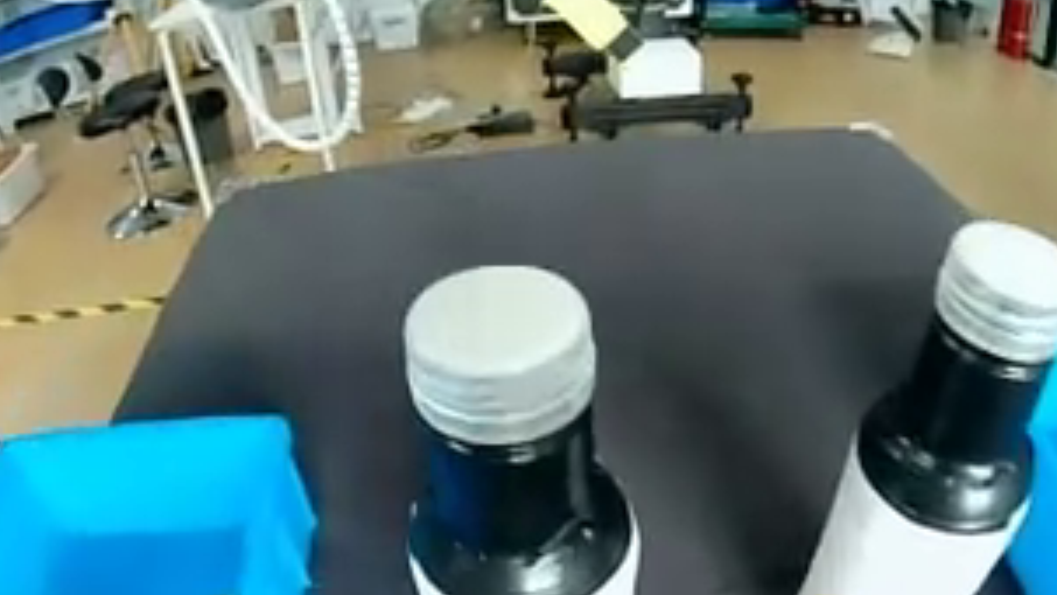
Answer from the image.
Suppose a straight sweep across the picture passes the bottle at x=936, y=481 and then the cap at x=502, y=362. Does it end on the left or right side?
Left.

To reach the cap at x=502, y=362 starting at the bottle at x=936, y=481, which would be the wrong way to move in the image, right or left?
Right.

